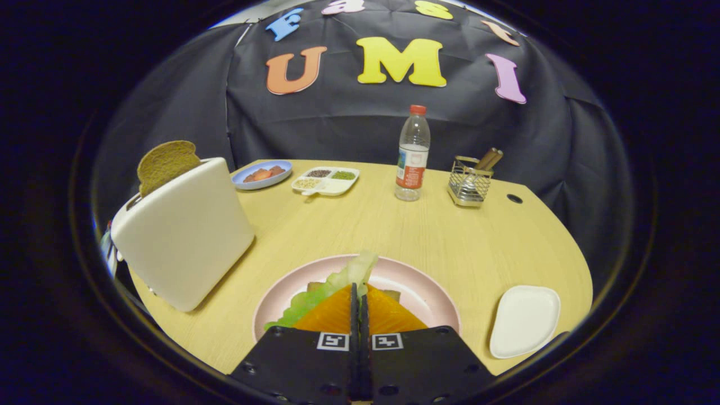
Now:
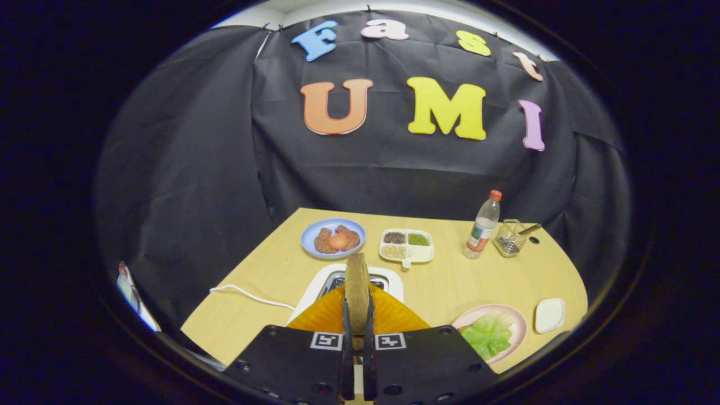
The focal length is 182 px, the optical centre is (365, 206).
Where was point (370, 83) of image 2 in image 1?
[324, 48]
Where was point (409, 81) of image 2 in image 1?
[359, 41]
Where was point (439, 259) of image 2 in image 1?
[357, 195]
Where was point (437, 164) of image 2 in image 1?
[389, 110]
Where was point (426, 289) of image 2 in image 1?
[313, 220]
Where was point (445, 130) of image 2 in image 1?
[397, 79]
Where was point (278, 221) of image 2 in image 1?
hidden
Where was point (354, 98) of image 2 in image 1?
[309, 61]
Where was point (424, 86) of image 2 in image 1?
[373, 44]
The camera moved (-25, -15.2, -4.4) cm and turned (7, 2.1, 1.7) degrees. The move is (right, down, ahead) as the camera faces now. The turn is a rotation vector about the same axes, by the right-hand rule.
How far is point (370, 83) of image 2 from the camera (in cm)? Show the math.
In image 1: (324, 48)
Lens distortion: too large to triangulate
Depth by eye ≈ 60.3 cm
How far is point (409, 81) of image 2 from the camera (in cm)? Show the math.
In image 1: (359, 41)
Lens distortion: too large to triangulate
Depth by eye ≈ 57.2 cm
